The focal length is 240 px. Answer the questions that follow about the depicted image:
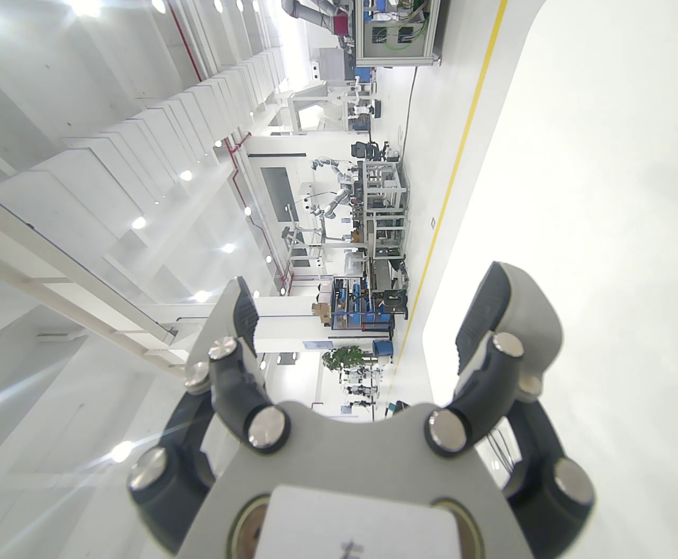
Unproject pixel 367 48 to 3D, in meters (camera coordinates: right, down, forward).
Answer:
(0.087, -2.298, 2.546)

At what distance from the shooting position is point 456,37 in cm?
220.8

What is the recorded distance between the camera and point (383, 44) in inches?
99.53

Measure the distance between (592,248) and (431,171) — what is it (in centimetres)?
303.2

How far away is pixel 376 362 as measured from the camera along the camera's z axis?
6.094 metres

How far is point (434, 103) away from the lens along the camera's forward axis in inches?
111.47

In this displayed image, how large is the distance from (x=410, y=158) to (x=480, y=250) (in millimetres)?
4080

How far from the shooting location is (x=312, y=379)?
22.838 ft

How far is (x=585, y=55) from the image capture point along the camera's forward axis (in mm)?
268

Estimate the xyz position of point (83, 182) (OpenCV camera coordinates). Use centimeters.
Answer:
(-268.5, -76.6, 229.8)

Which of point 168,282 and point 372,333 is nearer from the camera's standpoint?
point 168,282

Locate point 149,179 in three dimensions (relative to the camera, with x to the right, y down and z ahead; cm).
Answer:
(-256.1, -100.4, 288.4)

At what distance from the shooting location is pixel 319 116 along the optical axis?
6.114 m

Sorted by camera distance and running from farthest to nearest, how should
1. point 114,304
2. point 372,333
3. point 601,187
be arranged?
point 372,333, point 114,304, point 601,187

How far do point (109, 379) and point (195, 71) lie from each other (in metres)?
5.151

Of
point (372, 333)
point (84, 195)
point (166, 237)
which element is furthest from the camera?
point (372, 333)

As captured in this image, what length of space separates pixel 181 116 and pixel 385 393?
22.390ft

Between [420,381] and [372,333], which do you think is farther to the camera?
[372,333]

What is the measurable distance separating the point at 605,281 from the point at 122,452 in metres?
6.079

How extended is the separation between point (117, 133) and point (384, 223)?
3.826 metres

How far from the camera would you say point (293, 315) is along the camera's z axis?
6.046 meters

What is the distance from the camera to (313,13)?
8.483 ft

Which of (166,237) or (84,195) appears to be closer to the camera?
(84,195)
